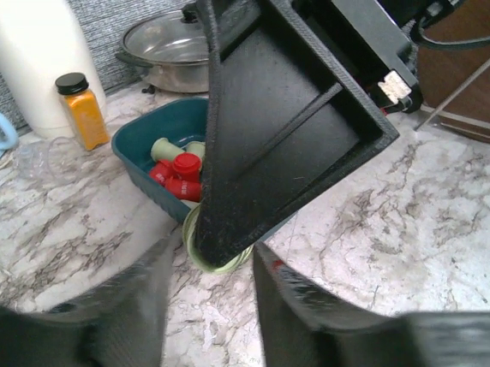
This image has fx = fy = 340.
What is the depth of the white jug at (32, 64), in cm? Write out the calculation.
True size ≈ 13.0 cm
Endpoints: (3, 77), (86, 42)
Size in the image = sqrt((86 - 3)^2 + (77 - 42)^2) = 90 px
Depth = focal length * true size / size in the image = 340 * 13.0 / 90 = 49.1 cm
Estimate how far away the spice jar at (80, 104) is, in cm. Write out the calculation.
True size ≈ 10.9 cm
Endpoints: (66, 73), (99, 145)
Size in the image = sqrt((99 - 66)^2 + (145 - 73)^2) = 79 px
Depth = focal length * true size / size in the image = 340 * 10.9 / 79 = 46.9 cm
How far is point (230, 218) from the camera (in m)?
0.13
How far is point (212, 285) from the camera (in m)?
0.35
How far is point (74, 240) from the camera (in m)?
0.40
